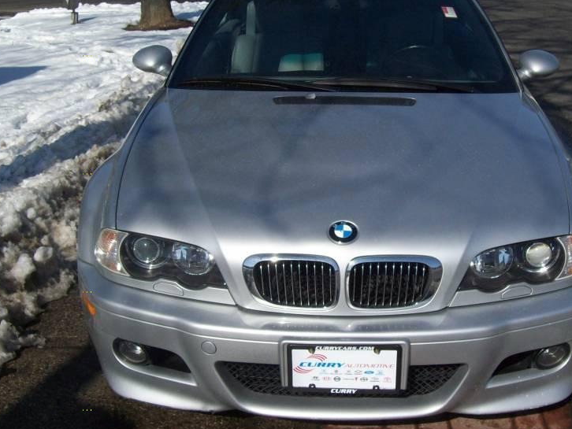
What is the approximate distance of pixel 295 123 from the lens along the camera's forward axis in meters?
3.59

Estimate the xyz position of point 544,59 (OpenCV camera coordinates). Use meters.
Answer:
(1.38, -0.83, 4.59)

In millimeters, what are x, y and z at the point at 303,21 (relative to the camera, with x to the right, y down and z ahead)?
(90, -975, 4384)

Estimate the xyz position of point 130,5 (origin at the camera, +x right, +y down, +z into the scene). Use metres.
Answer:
(-3.37, -4.53, 18.99)

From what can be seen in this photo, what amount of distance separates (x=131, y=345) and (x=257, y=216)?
0.65 metres

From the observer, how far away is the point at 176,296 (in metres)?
2.97

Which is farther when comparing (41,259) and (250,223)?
(41,259)

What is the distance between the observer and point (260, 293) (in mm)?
2901

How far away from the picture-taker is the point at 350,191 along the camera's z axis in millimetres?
3058

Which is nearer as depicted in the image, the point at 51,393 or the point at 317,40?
the point at 51,393

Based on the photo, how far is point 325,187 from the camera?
122 inches

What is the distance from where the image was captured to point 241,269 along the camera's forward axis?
2.89 meters

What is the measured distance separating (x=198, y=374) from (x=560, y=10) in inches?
584

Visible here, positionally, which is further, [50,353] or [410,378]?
[50,353]

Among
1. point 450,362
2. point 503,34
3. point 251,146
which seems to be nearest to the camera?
point 450,362

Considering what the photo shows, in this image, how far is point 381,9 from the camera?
14.6ft

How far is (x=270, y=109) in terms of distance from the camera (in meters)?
3.77

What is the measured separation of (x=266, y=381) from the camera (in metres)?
2.97

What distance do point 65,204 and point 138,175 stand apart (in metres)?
2.25

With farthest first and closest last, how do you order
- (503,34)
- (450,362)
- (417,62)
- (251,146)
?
1. (503,34)
2. (417,62)
3. (251,146)
4. (450,362)

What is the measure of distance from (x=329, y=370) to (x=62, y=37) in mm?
11892

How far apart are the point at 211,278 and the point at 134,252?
12.5 inches

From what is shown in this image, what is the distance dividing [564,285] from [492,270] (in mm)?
281
